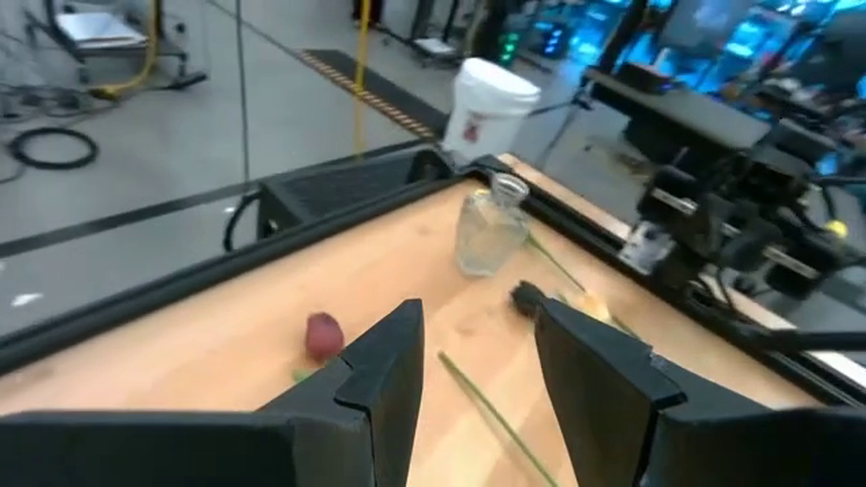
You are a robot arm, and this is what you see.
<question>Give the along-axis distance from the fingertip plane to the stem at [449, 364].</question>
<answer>0.28 m.</answer>
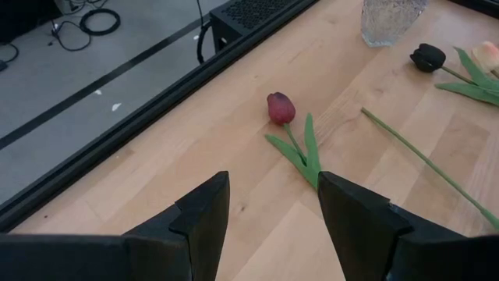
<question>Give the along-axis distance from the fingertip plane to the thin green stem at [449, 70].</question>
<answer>0.32 m.</answer>
